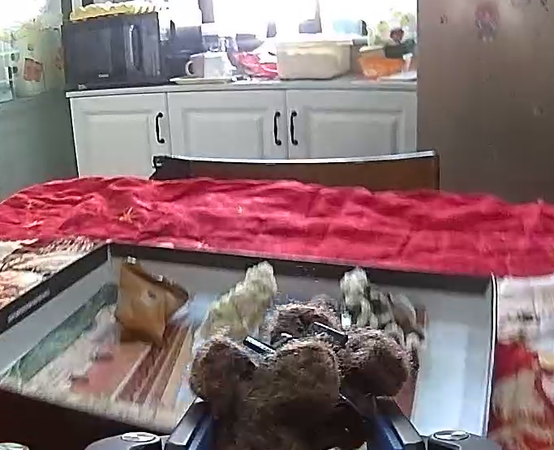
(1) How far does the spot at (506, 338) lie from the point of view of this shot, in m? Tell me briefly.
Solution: In this image, the depth of the spot at (506, 338) is roughly 0.394 metres.
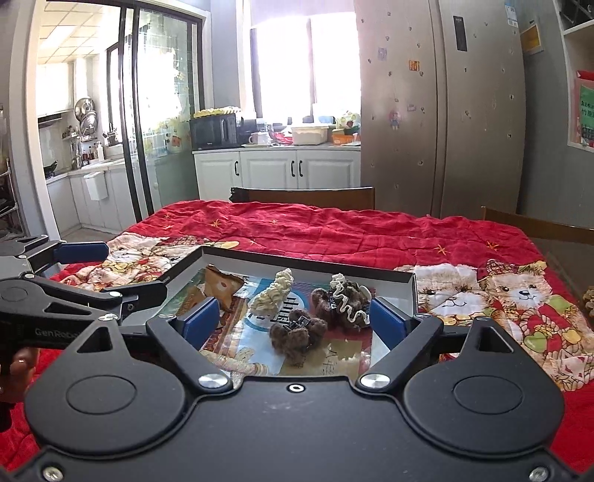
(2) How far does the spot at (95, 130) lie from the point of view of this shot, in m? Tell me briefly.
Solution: In this image, the depth of the spot at (95, 130) is roughly 2.951 metres.
